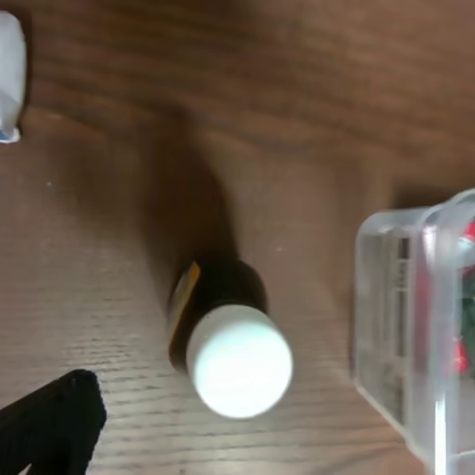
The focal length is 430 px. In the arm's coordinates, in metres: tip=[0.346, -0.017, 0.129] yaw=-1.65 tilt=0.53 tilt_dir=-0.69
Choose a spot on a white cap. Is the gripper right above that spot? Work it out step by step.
White cap: pixel (228, 350)
Spot straight below the gripper: (260, 354)
Offset right in the picture ≈ -0.009 m
Offset up in the picture ≈ 0.002 m
Picture right, in the arm's axes = (cos(yaw), sin(yaw)) = (cos(-1.65), sin(-1.65)) = (-0.079, -0.997)
Picture up, in the arm's axes = (-sin(yaw), cos(yaw)) = (0.997, -0.079)
Move = offset right × picture right + offset up × picture up = -0.009 × (-0.079, -0.997) + 0.002 × (0.997, -0.079) = (0.003, 0.009) m
New position = tip + move = (0.346, -0.017) + (0.003, 0.009) = (0.349, -0.008) m
Distance to move = √(0.003² + 0.009²) = 0.009 m
Lined up (within 0.02 m)? 0.009 < 0.02, so yes
